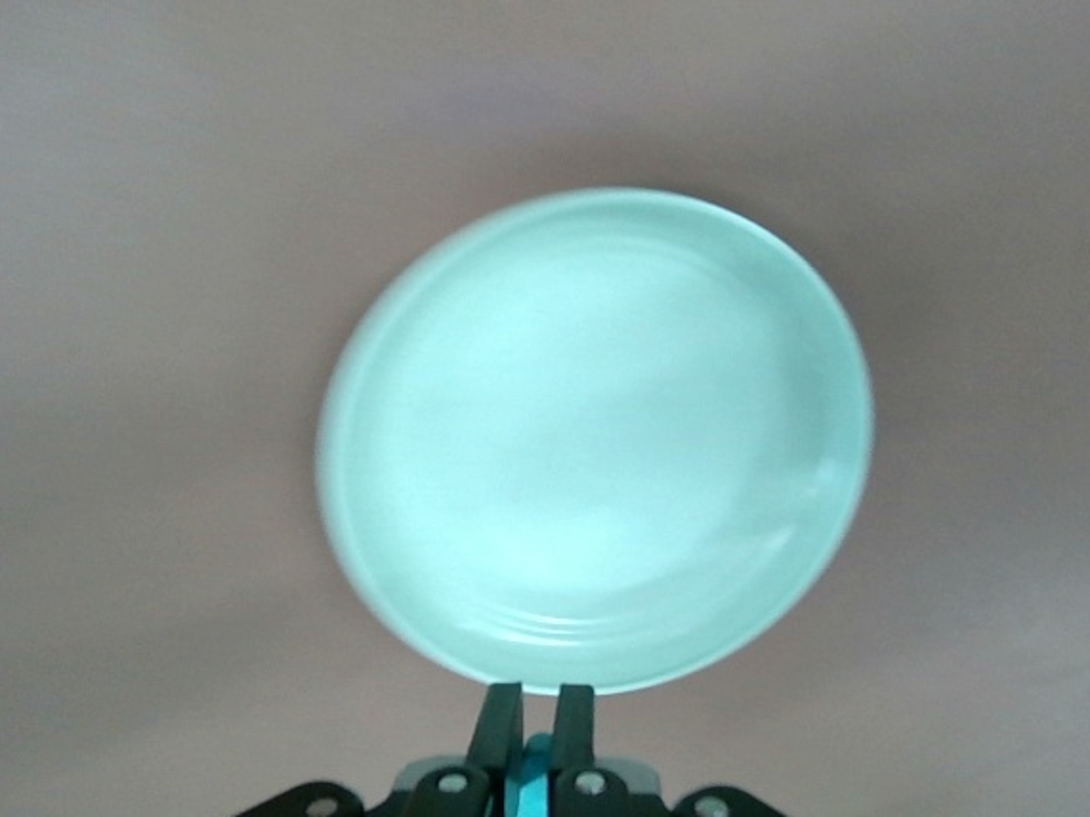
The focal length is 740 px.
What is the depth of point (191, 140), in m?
0.22
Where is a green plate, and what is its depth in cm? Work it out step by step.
Location: (594, 447)
Edge pixels: (319, 440), (869, 440)
Span in pixels = 869 - 319 = 550 px
True span ~ 19.8 cm
Depth = focal length * true span / span in pixels = 740 * 19.8 / 550 = 26.6 cm
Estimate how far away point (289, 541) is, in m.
0.28
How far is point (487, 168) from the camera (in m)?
0.24
